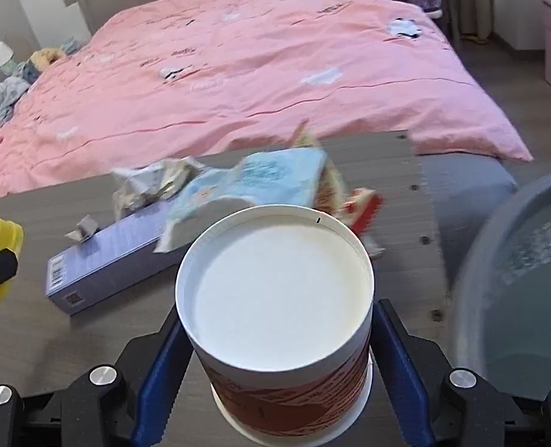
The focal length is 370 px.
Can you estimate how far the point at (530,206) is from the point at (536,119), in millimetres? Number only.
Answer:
1423
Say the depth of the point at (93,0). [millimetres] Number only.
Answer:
1957
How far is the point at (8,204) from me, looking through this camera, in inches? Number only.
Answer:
17.7
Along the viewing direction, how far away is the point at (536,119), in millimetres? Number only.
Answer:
1201
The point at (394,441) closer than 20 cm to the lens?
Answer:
Yes.
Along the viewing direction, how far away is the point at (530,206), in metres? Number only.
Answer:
0.191
